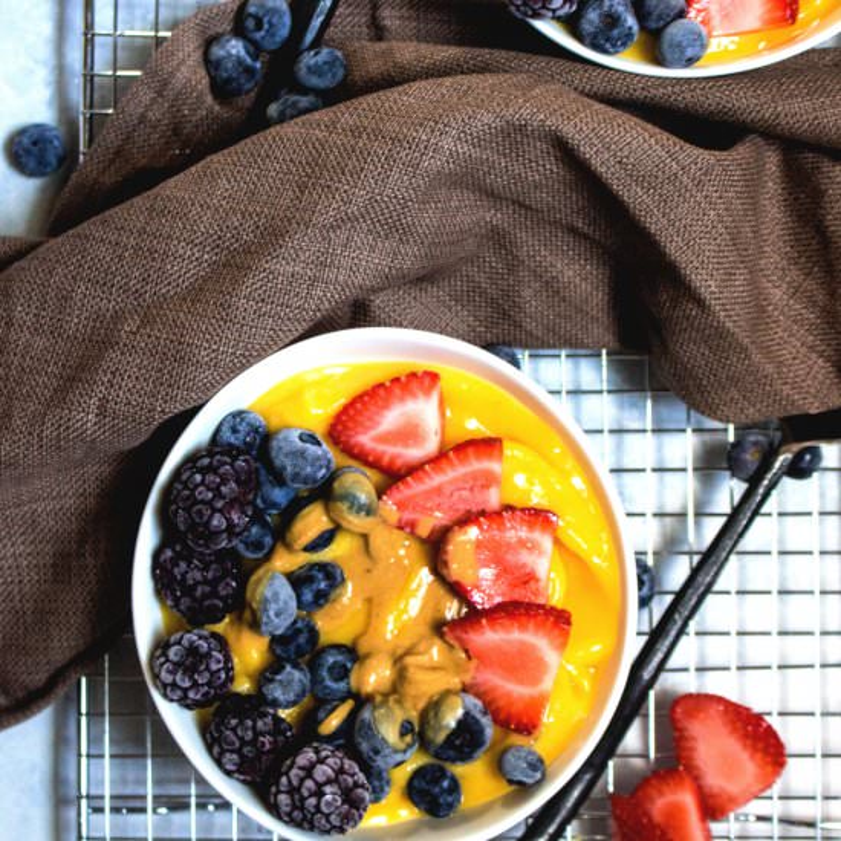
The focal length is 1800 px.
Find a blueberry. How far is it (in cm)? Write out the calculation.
Position in the image: (456, 728)
Opposite edges: (422, 717), (490, 739)
Apparent span = sqrt((490 - 422)**2 + (739 - 717)**2) = 71 px
Physical span ~ 1.8 cm
Depth = focal length * physical span / apparent span = 1800 * 1.8 / 71 = 45.6 cm
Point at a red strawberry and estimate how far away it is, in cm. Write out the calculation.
Position in the image: (513, 659)
Opposite edges: (506, 601), (520, 731)
Apparent span = sqrt((520 - 506)**2 + (731 - 601)**2) = 131 px
Physical span ~ 3.4 cm
Depth = focal length * physical span / apparent span = 1800 * 3.4 / 131 = 46.7 cm
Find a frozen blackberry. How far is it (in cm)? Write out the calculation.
Position in the image: (213, 497)
Opposite edges: (198, 549), (230, 448)
Apparent span = sqrt((230 - 198)**2 + (549 - 448)**2) = 106 px
Physical span ~ 2.6 cm
Depth = focal length * physical span / apparent span = 1800 * 2.6 / 106 = 44.2 cm
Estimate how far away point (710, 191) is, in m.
0.48
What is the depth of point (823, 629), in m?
0.53
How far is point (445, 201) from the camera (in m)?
0.48
